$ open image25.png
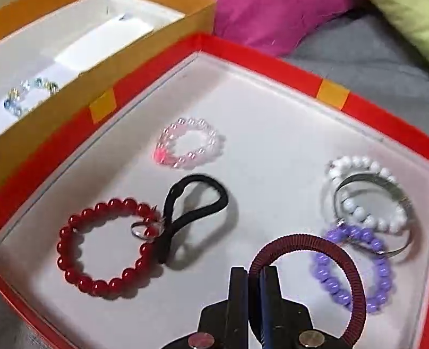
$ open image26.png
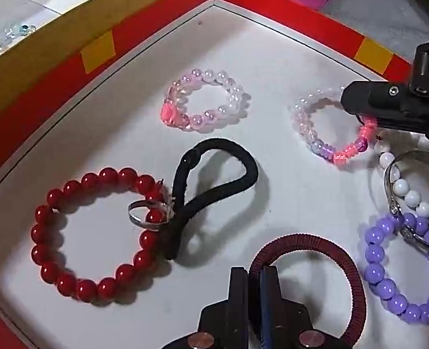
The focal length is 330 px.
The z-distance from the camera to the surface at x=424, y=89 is 97mm.
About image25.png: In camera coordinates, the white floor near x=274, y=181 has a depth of 215mm.
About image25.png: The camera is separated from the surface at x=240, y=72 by 291mm.
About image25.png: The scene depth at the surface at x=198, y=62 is 298mm.
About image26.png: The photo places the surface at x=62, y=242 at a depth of 130mm.
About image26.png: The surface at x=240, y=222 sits 142mm from the camera.
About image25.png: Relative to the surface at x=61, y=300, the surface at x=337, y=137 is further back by 94mm.
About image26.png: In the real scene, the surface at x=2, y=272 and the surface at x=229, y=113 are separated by 140mm, point to point.
